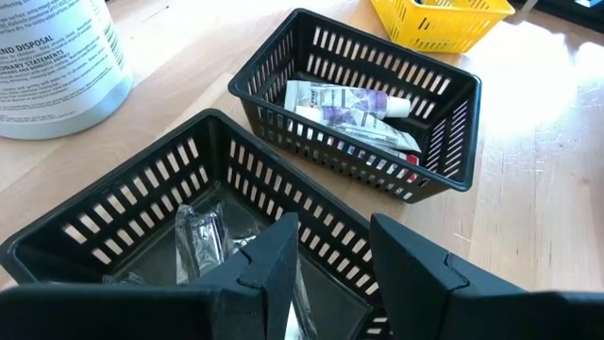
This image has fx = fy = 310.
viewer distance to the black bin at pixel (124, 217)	6 in
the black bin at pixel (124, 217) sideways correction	4 in to the left
